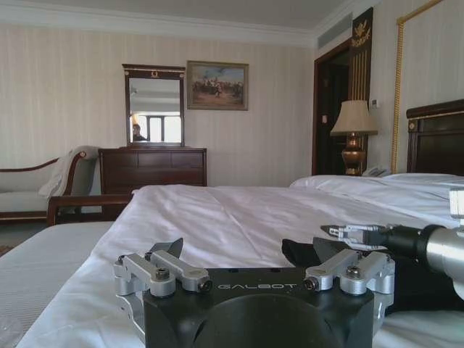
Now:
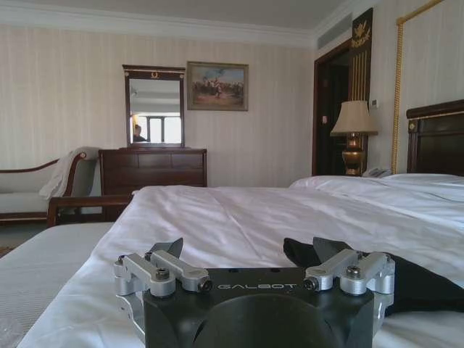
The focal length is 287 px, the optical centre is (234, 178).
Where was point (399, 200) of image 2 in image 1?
[399, 200]
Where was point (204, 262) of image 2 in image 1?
[204, 262]
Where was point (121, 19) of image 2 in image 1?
[121, 18]
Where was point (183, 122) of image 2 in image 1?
[182, 122]
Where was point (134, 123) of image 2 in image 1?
[134, 122]
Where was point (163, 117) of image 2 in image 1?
[163, 117]
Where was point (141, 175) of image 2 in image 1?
[140, 174]
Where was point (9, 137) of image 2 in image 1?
[8, 136]
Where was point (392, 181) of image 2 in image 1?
[392, 181]
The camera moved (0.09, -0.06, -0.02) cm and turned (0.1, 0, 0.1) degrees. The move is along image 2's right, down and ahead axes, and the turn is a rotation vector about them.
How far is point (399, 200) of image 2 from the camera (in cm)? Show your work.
Match in image 1: (399, 200)
Lens distortion: small
Without the rotation = (399, 200) rotated by (-0.1, 0, -0.1) degrees = (399, 200)
Disparity in x = 399 - 399 = 0 px, too small to triangulate
Depth ≈ 117.0 cm
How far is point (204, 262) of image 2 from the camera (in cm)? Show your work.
Match in image 1: (204, 262)
Lens distortion: small
Without the rotation = (204, 262) rotated by (-0.1, 0, -0.1) degrees = (204, 263)
Disparity in y = 263 - 262 = 1 px, too small to triangulate
Depth ≈ 59.9 cm
